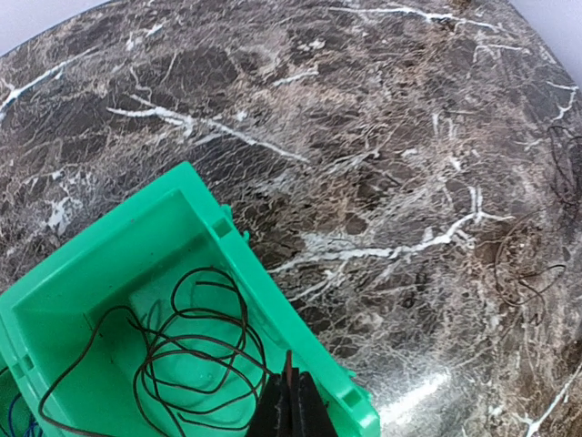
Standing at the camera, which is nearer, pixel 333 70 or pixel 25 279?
pixel 25 279

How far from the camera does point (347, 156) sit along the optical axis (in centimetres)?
22.8

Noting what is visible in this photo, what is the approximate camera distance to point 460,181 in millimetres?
235

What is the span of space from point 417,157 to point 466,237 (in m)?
0.08

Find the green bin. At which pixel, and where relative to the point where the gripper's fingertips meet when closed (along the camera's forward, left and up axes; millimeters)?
(282, 305), offset (26, 3, 21)

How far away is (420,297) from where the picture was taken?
0.672 ft

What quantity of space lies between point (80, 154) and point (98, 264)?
12.7 cm

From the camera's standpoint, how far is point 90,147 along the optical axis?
8.24 inches

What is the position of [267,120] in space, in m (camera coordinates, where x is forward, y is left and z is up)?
(0.229, 0.012, 0.075)

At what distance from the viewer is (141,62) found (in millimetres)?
235

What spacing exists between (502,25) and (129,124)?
510 millimetres

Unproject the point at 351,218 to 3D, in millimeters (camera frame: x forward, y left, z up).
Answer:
(215, -47, 1)

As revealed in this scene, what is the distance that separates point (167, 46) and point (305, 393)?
286mm

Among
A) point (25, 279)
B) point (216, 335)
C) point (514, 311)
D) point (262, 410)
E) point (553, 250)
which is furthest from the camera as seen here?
point (553, 250)

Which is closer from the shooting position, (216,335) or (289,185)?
(216,335)

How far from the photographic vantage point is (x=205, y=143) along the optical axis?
21.9cm

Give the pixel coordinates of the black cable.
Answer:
[182,341]

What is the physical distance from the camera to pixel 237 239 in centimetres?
12.4

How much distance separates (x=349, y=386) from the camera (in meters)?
0.11
